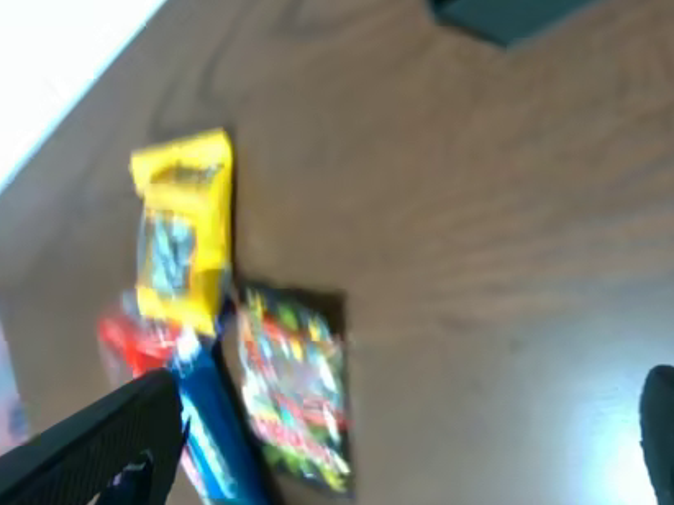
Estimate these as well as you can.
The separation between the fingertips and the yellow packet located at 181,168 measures 40.8 centimetres.
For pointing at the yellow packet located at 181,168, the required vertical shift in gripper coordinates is down.
